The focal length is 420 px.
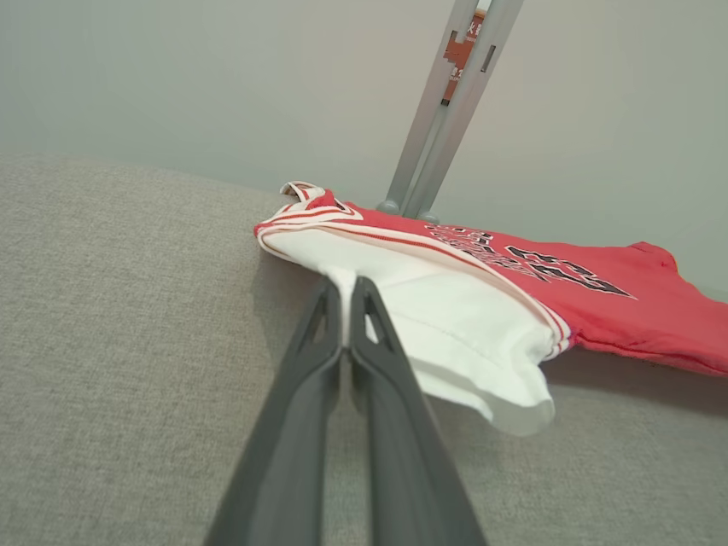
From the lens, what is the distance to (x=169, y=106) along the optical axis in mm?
568

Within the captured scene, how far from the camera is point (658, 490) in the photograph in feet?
0.673

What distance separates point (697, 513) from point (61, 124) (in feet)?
2.565

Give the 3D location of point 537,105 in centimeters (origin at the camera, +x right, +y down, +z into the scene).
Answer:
(25.1, -24.5, 61.2)

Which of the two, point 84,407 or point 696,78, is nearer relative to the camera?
point 84,407

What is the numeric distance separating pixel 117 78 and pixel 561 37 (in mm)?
608

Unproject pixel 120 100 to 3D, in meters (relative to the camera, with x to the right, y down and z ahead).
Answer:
(-0.347, -0.248, 0.557)

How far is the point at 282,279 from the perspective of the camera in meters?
0.248

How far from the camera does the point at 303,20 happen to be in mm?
522

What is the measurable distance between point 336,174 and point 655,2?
481 millimetres

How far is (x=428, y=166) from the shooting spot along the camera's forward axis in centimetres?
65.8

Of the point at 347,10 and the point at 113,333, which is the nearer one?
the point at 113,333

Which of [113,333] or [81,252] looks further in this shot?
[81,252]

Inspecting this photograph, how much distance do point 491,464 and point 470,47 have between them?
1.805ft

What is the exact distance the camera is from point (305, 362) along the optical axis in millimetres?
76

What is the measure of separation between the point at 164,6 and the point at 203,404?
0.545 m

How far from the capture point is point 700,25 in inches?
22.28

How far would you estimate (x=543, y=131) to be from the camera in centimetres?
63.7

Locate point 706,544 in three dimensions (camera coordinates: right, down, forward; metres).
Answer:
(0.154, 0.123, 0.189)

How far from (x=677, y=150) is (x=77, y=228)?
32.40 inches

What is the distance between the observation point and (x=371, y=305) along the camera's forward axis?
0.311ft

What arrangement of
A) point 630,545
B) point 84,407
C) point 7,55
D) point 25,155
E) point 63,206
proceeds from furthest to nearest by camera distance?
point 7,55 → point 25,155 → point 63,206 → point 630,545 → point 84,407

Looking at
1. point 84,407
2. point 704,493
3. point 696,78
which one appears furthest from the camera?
point 696,78
